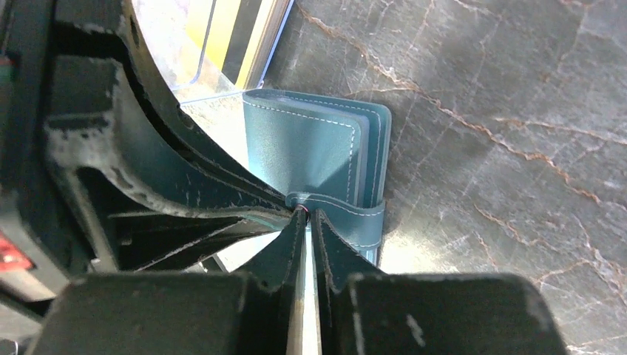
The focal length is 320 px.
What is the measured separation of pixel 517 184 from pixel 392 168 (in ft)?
0.153

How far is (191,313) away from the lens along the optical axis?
3.2 centimetres

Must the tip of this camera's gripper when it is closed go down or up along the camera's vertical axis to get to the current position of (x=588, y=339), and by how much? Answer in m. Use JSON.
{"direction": "down", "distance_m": 0.038}

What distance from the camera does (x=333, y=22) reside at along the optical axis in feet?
0.442

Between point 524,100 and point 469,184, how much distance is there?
0.111 ft

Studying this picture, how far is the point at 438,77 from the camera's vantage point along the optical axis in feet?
0.377

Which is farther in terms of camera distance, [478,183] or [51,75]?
[478,183]

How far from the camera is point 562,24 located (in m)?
0.089

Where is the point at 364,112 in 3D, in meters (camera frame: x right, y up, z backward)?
(0.022, 0.027, -0.130)

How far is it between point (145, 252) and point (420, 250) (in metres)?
0.112

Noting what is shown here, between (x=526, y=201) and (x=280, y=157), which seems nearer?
(x=526, y=201)

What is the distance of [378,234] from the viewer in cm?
14.3

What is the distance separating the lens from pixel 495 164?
0.366 feet

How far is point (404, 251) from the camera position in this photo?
147 millimetres

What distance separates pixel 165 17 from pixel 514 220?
234mm

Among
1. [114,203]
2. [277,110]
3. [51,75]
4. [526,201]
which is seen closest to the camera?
[51,75]

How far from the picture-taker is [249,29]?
0.150 meters

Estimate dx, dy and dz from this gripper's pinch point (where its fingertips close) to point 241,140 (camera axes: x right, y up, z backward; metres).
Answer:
(-0.043, 0.041, -0.052)

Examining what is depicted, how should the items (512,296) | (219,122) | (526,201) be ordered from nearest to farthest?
(512,296) → (526,201) → (219,122)

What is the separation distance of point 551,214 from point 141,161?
12.2 cm

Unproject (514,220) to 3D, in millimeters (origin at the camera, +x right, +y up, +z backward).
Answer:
(72, -15, -113)

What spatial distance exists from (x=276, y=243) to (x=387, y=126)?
6.4cm

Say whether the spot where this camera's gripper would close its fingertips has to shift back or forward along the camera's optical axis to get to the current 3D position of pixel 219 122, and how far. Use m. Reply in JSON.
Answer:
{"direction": "forward", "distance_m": 0.061}

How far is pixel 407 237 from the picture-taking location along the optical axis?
0.473 ft

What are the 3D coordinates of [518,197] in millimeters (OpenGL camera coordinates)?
(72, -7, -110)

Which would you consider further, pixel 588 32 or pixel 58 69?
pixel 588 32

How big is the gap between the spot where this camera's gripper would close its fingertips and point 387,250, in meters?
0.042
